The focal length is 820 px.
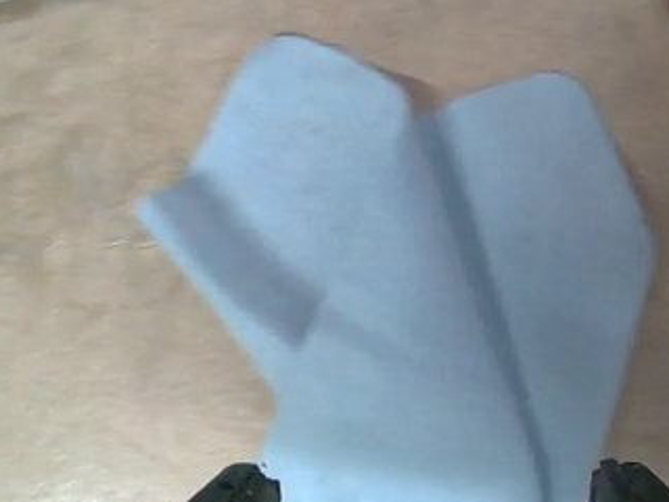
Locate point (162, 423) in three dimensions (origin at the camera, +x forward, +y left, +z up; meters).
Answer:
(0.163, 0.033, -0.033)

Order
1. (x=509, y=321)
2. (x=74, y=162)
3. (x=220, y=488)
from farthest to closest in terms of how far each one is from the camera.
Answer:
(x=74, y=162) > (x=509, y=321) > (x=220, y=488)

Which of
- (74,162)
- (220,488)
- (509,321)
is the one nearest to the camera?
(220,488)

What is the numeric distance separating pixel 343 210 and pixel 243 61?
35 millimetres

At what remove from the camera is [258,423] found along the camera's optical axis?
158 millimetres

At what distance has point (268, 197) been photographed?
0.157 meters

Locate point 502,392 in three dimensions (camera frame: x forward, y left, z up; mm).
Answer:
(146, -31, -25)

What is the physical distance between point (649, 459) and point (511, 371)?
29 mm

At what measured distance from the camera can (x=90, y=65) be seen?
16.7cm

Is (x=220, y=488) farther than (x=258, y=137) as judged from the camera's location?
No

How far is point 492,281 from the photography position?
0.482 ft

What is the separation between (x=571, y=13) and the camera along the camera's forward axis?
0.143m

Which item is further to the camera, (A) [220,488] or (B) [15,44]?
(B) [15,44]

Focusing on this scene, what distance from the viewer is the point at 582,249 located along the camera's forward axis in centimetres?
14.3

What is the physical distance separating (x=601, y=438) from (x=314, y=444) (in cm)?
5.2

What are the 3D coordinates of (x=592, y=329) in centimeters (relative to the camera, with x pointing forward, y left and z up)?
(14.2, -4.6, -1.4)

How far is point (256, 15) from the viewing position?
158mm

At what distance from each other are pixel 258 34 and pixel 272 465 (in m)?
0.081

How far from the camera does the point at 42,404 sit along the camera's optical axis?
169 millimetres

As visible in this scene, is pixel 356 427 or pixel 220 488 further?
pixel 356 427

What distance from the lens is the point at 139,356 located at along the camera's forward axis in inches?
6.46

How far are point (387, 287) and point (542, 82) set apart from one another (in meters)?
0.047
